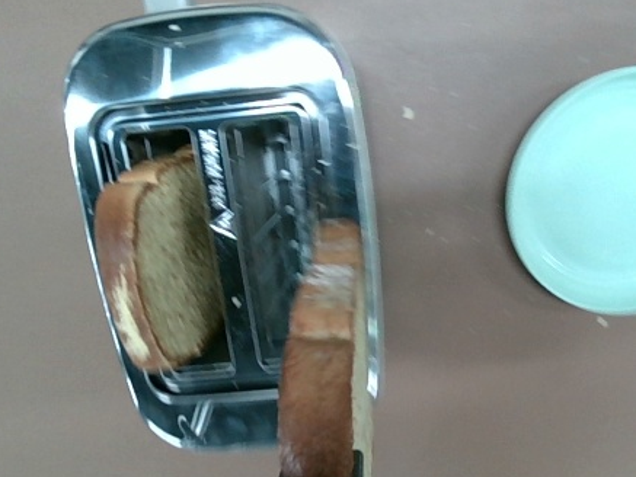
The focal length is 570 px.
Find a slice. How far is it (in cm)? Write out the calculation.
Position in the image: (154, 247)
Edges: (140, 163), (175, 367)
Apparent size = sqrt((175 - 140)^2 + (367 - 163)^2) = 207 px
Real size ≈ 10.5 cm
Distance = focal length * real size / apparent size = 570 * 10.5 / 207 = 28.9 cm
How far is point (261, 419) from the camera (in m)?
0.34
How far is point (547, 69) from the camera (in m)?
0.45
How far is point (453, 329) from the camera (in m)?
0.51
